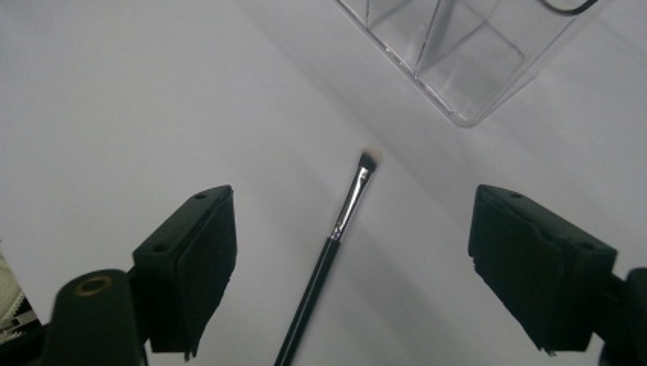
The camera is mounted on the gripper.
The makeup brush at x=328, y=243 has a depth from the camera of 6.9 inches.
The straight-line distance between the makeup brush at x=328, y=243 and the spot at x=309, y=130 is 2.6 inches.
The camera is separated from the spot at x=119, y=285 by 2.4 inches.
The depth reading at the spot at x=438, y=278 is 6.6 inches.
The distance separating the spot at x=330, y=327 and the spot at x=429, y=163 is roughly 3.9 inches.
